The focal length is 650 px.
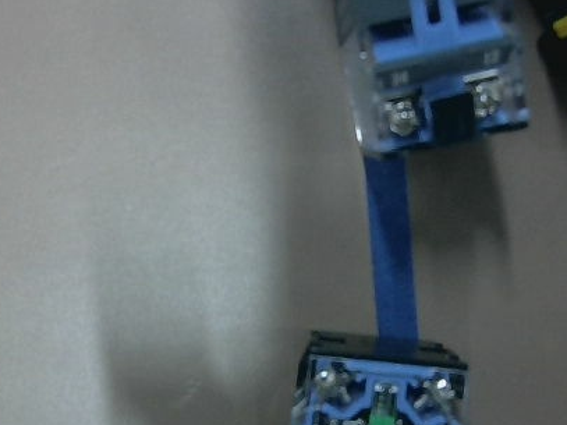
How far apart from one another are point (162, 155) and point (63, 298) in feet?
0.14

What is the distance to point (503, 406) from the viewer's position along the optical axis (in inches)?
6.15

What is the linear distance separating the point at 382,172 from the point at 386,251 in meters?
0.02

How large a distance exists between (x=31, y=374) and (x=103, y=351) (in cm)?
1.8

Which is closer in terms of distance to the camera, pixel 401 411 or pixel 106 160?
pixel 401 411

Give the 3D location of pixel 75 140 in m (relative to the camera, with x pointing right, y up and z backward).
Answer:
(-0.049, 0.017, -0.157)

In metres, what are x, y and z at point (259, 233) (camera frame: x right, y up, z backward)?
(-0.006, -0.005, -0.156)

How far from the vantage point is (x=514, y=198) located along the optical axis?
156mm

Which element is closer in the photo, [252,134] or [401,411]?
[401,411]

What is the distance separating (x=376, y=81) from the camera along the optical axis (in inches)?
4.73

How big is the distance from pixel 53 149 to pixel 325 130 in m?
0.06

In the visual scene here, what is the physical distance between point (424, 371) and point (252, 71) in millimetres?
80

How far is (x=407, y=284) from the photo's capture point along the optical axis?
0.16 m

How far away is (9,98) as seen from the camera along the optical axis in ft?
0.51

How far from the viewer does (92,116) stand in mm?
156

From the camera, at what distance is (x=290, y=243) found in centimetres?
15.6

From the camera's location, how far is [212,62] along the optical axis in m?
0.16

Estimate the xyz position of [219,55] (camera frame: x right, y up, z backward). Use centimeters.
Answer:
(-1.5, 3.7, -15.6)

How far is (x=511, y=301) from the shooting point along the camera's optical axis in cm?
15.6

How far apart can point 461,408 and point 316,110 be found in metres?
0.08

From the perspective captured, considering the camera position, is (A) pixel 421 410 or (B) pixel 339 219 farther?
(B) pixel 339 219
